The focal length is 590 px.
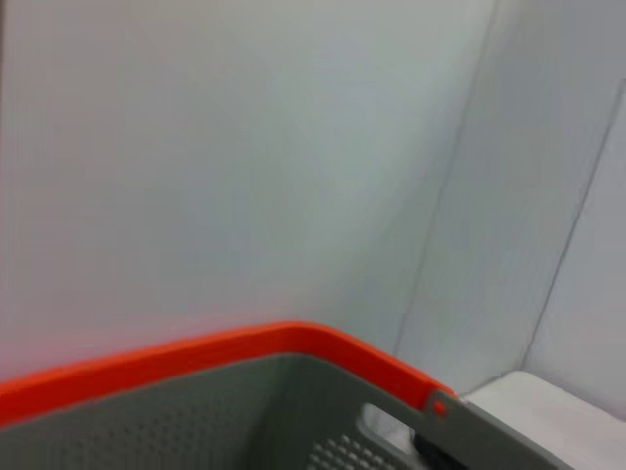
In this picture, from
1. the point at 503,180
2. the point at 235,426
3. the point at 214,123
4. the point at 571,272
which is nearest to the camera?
the point at 214,123

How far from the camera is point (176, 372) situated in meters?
0.393

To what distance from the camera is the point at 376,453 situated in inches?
17.21

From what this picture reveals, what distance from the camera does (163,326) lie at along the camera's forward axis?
39.4 centimetres

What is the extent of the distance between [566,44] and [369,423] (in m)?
0.459

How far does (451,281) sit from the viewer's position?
2.137ft

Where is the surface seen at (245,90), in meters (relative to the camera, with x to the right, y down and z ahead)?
(-0.038, -0.093, 0.374)

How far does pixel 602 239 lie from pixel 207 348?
62.8 cm

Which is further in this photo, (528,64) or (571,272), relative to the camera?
(571,272)

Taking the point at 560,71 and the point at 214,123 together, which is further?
the point at 560,71

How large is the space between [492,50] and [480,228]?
0.637ft

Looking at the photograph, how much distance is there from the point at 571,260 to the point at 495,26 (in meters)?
0.431

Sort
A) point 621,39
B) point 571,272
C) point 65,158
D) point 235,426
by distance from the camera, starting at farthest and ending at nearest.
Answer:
point 571,272, point 621,39, point 235,426, point 65,158

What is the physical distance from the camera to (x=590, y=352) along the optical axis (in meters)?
0.842

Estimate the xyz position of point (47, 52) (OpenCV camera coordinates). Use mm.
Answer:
(-123, -89, 287)

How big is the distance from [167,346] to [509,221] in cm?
45.9

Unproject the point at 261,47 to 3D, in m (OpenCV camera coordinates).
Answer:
(-0.028, -0.119, 0.371)

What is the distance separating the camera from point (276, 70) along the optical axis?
0.385 metres

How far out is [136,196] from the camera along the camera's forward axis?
1.137 feet

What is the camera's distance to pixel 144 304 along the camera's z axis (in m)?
0.376

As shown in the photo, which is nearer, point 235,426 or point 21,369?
point 21,369

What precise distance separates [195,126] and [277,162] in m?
0.074

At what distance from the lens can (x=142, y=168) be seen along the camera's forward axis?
0.343 meters
